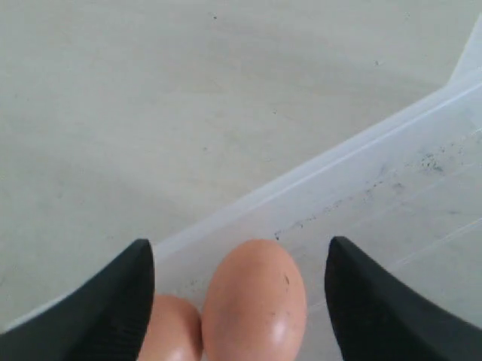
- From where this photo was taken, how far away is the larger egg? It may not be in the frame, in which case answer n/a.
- ~13.9 centimetres.
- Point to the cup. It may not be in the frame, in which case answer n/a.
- n/a
